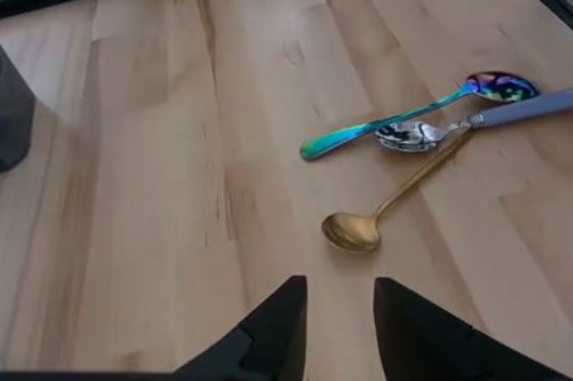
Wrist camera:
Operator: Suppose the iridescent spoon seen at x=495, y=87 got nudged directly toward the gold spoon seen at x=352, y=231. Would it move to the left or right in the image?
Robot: Left
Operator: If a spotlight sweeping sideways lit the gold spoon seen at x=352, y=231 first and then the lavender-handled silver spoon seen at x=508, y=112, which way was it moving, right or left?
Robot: Right
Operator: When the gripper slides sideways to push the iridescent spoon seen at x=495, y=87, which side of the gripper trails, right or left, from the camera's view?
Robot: Left
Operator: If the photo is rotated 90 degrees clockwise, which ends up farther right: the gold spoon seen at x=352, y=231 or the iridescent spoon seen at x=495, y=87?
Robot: The iridescent spoon
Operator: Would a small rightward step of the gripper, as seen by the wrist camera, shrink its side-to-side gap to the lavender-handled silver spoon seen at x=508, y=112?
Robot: Yes
